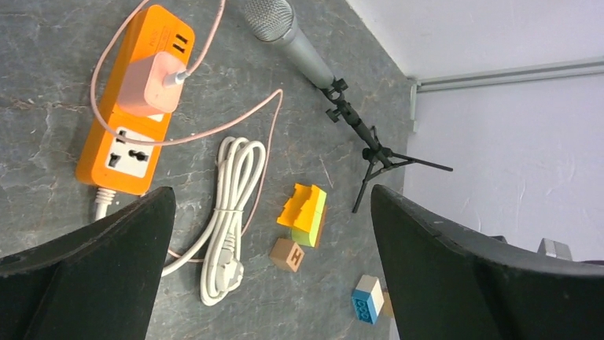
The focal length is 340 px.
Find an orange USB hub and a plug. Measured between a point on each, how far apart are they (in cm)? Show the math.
Orange USB hub: pixel (116, 166), depth ≈ 26.1 cm
Plug: pixel (151, 87), depth ≈ 23.7 cm
Difference across the image ≈ 6.6 cm
Depth difference = 26.1 - 23.7 = 2.4 cm
Straight-line distance = √(difference across the image² + depth difference²) = √(6.6² + 2.4²) = 7.0 cm
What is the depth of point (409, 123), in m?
0.875
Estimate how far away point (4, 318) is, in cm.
5.6
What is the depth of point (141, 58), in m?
0.276
